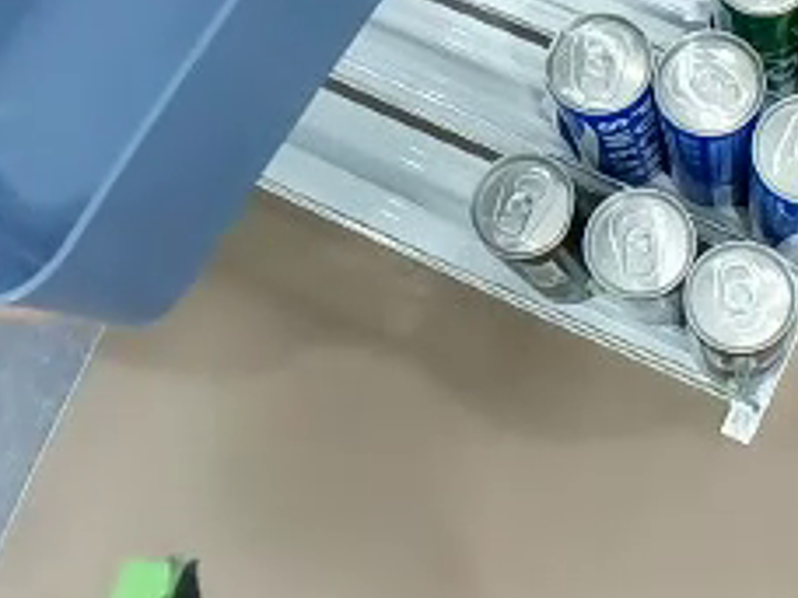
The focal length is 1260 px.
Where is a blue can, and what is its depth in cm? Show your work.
Location: (596, 64)
Edges: (558, 107), (651, 95)
Size in pixels = √((651 - 558)² + (107 - 95)²) = 94 px
Actual size ≈ 4.4 cm
Distance = focal length × actual size / size in pixels = 1260 × 4.4 / 94 = 59.0 cm
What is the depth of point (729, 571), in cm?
64.9
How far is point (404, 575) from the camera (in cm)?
67.4
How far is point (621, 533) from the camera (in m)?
0.663
